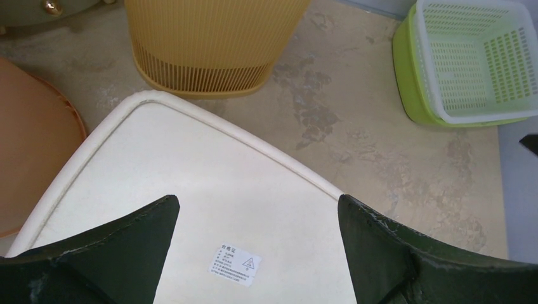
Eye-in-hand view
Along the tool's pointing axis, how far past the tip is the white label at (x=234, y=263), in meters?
0.020 meters
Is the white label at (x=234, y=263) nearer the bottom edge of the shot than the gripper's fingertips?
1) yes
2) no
1
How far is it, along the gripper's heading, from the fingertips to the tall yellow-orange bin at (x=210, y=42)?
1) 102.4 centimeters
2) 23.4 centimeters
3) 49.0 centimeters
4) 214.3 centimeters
2
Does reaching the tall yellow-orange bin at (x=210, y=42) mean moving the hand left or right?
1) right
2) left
2
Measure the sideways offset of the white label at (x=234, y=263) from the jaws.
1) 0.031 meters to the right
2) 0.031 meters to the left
2
